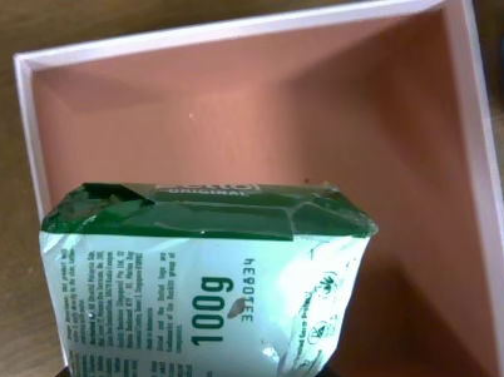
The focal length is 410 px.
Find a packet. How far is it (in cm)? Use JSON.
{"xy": [201, 271], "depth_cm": 6.3}
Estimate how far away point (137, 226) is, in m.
0.06
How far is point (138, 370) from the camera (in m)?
0.07
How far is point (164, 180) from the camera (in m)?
0.26
